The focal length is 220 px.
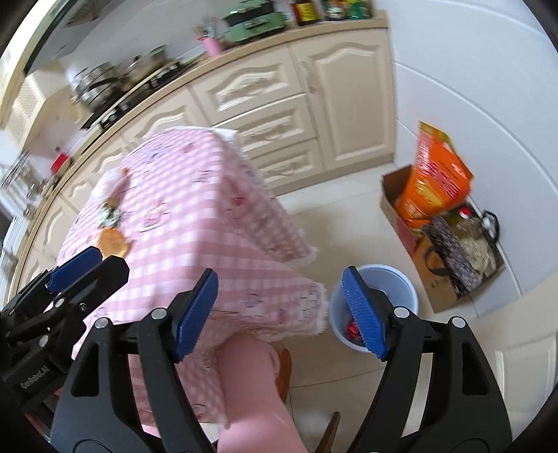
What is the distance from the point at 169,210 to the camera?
9.21 inches

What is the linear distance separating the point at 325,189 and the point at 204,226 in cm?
99.3

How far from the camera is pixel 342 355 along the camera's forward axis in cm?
63.9

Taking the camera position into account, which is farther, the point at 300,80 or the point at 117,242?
the point at 300,80

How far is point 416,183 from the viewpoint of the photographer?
26.76 inches

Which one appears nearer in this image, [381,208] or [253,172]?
[253,172]

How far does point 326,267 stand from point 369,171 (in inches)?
23.35

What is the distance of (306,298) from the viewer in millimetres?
375

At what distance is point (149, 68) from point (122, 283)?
1.11 metres

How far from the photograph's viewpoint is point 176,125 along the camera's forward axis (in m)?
0.78

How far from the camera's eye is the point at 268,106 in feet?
2.58

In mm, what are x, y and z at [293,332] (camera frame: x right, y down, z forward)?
(27, 244, 400)

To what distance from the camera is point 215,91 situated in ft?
2.31

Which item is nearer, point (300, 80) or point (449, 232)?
point (449, 232)

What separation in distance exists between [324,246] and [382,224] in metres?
0.29

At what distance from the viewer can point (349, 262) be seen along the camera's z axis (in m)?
0.86

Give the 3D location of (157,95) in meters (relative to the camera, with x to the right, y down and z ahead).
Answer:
(-0.488, -0.473, 0.658)

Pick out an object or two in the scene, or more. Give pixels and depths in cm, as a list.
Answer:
- blue bin [395,291]: 57.5 cm
